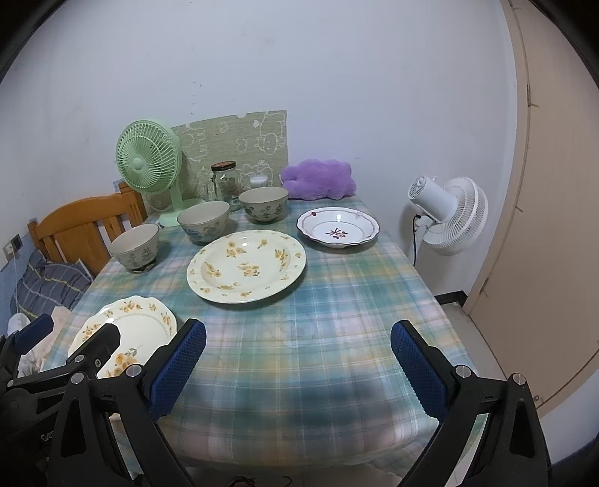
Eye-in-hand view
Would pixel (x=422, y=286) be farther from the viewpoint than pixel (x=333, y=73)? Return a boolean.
false
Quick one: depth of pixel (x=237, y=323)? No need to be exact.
~0.31 meters
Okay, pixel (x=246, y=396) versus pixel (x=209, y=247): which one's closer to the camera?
pixel (x=246, y=396)
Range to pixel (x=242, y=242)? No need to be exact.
~0.45 meters
